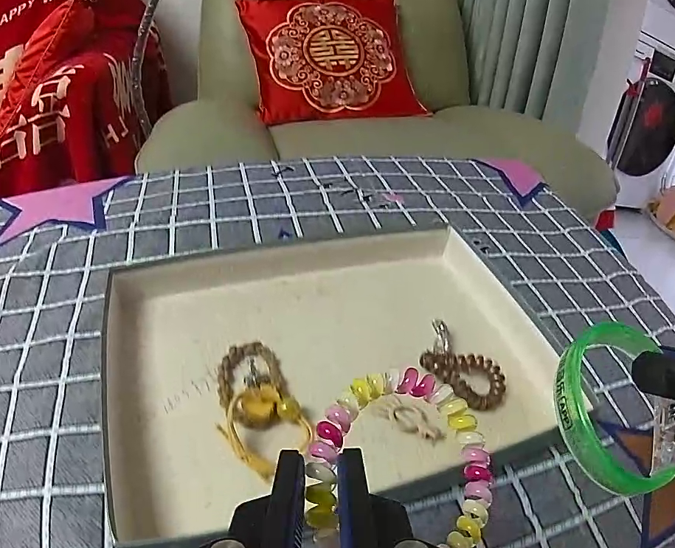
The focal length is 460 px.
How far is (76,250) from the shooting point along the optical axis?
36.9 centimetres

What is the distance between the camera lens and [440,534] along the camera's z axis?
0.207 meters

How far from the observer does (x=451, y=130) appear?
97.4cm

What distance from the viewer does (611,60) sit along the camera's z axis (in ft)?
3.415

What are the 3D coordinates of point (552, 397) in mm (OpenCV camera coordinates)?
(152, 82, 286)

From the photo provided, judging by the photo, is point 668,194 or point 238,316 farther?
point 668,194

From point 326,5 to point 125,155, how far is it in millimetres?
611

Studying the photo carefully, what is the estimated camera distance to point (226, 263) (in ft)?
1.109

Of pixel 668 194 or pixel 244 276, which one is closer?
pixel 244 276

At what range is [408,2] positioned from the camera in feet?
3.706

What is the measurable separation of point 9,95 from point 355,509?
1146 mm

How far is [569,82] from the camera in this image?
1018 millimetres

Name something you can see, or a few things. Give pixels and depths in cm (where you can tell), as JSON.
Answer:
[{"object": "shallow cream tray", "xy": [141, 298], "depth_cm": 32.2}, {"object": "coiled brown bracelet", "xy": [465, 375]}, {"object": "yellow cord", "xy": [255, 392]}, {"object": "green bangle", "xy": [583, 425]}, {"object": "small beige knot", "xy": [410, 417], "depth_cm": 26.2}, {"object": "pink-and-yellow bead bracelet", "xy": [473, 454]}]

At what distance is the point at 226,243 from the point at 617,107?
1.446m

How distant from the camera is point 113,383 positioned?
24.1cm

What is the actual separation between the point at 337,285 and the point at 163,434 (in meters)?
0.177

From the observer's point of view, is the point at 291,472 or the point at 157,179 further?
the point at 157,179

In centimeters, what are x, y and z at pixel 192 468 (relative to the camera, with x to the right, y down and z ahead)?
(-8.0, 10.5, 22.3)
